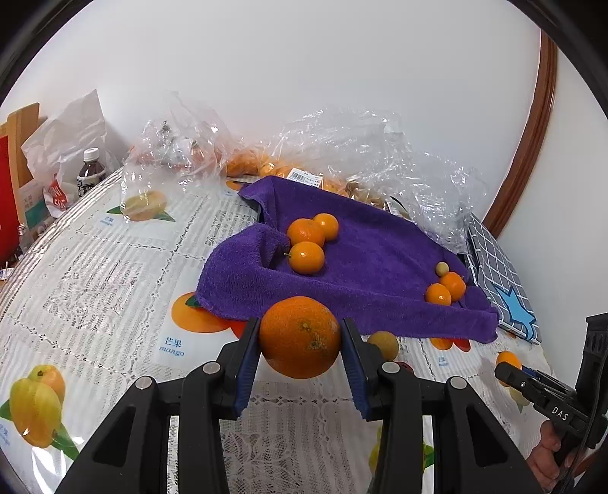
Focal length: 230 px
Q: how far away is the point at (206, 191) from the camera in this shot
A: 29.8cm.
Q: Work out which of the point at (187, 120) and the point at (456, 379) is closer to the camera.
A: The point at (456, 379).
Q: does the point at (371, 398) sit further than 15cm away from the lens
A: Nope.
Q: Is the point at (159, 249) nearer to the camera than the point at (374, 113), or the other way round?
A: The point at (159, 249).
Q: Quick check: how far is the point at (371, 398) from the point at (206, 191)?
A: 31.5cm.
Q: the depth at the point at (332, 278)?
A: 23.6cm.
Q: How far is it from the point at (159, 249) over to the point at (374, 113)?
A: 38.2cm.
